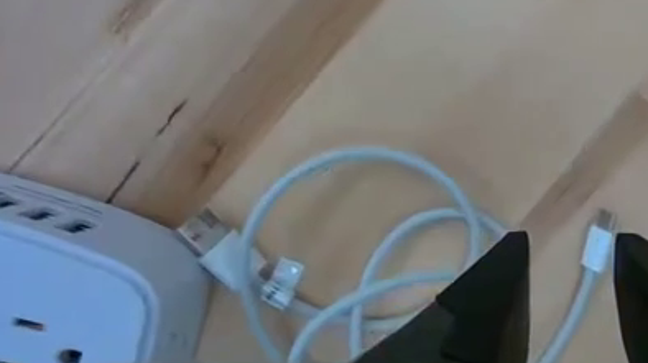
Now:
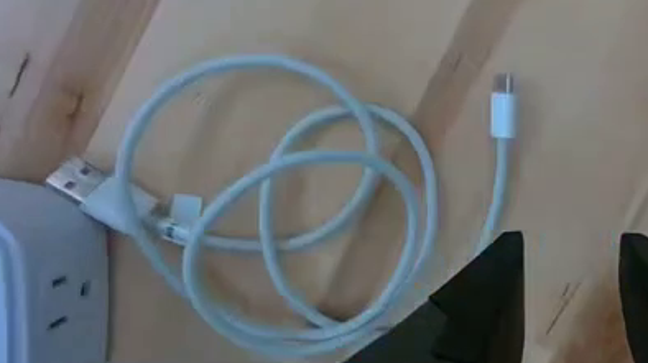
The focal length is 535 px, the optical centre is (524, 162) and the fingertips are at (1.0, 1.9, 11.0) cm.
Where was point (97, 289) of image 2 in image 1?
[191, 342]
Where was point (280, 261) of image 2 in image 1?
[362, 339]
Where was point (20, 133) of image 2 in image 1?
[155, 174]
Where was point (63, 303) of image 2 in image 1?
[172, 352]
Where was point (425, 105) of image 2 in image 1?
[528, 222]
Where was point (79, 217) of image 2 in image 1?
[197, 270]
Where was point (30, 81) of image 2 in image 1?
[179, 126]
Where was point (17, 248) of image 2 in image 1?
[155, 303]
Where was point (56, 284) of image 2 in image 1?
[173, 338]
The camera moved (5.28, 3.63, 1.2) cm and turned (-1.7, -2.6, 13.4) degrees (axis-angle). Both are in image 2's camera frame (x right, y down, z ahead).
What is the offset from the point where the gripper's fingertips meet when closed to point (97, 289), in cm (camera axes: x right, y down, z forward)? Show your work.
Same point in image 1: (191, 342)
Lens distortion: small
With the camera's turn undone = (191, 342) rotated by (1.7, 2.6, -13.4) degrees = (274, 387)
Parallax in x = 274 − 97 = 177 px
Pixels from centre = 274 − 524 = -250 px
Depth = (focal length × move right − pixels from centre × move ahead) ÷ parallax = (535 × 5.28 − (-250) × 1.2) ÷ 177 = (2824.8 − (-300)) ÷ 177 = 3124.8 ÷ 177 = 17.7 cm
Right of the camera ≈ -14.3 cm
Down from the camera ≈ 4.2 cm
From the fingertips = (right, down, depth) − fingertips = (-14.3, 4.2, 17.7) − (1.0, 1.9, 11.0) = (-15.3, 2.3, 6.7) cm
Between the fingers? no
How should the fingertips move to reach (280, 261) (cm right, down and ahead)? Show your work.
Same point in image 1: (362, 339)
Lens distortion: small
With the camera's turn undone = (362, 339) rotated by (1.7, 2.6, -13.4) degrees = (432, 349)
Parallax in x = 432 − 280 = 152 px
Pixels from centre = 432 − 524 = -92 px
Depth = (focal length × move right − pixels from centre × move ahead) ÷ parallax = (535 × 5.28 − (-92) × 1.2) ÷ 152 = (2824.8 − (-110.4)) ÷ 152 = 2935.2 ÷ 152 = 19.3 cm
Right of the camera = (x − centre x) × depth ÷ focal length = (280 − 524) × 19.3 ÷ 535 = -8.8 cm
Down from the camera = (y − centre y) × depth ÷ focal length = (261 − 162) × 19.3 ÷ 535 = 3.6 cm
From the fingertips = (right, down, depth) − fingertips = (-8.8, 3.6, 19.3) − (1.0, 1.9, 11.0) = (-9.8, 1.7, 8.3) cm
Between the fingers? no
